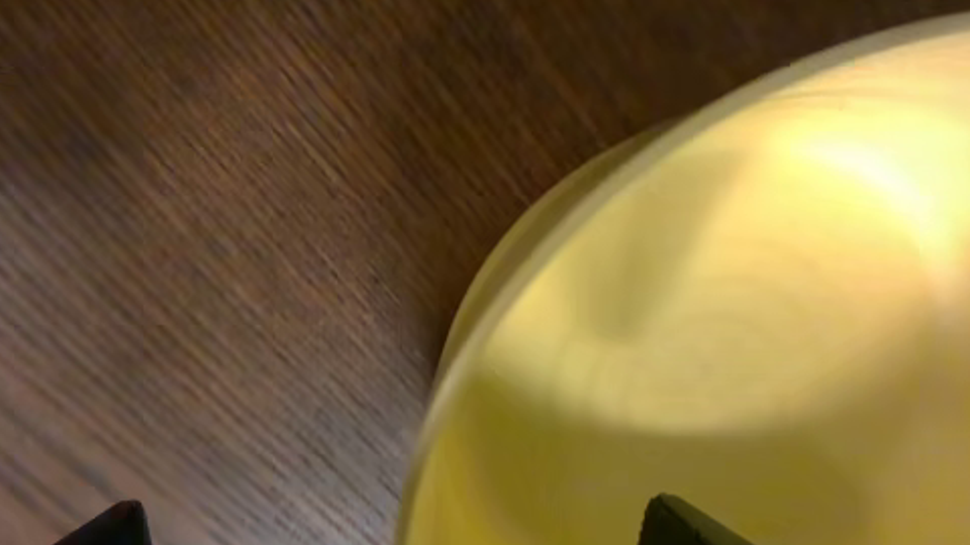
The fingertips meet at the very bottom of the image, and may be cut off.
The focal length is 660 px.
[INFO] end effector lateral offset to the yellow bowl located at (750, 338) (centimetres): 6.3 right
[INFO] depth to the yellow bowl located at (750, 338) (centimetres): 11.7
[INFO] wrist frame vert delta from the gripper's centerline to the yellow bowl located at (750, 338) (centimetres): 1.5 up
